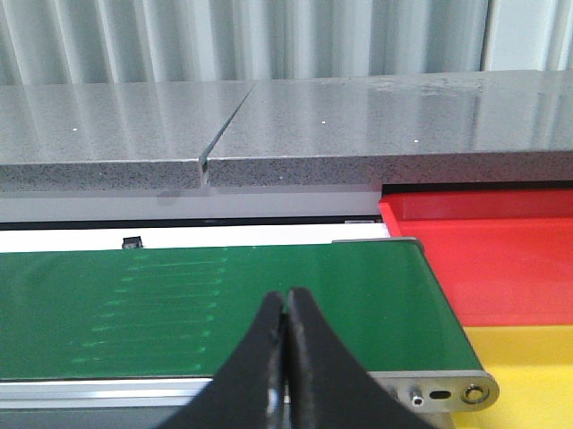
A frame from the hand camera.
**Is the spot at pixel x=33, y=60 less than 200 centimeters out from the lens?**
Yes

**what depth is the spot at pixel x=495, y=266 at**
46.3 centimeters

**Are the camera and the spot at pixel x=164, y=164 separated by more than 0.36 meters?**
Yes

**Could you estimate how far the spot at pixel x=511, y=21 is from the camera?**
96.1 centimeters

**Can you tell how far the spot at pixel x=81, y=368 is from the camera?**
26.5 centimeters

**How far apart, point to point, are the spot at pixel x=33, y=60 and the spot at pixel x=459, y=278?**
102.5 centimeters

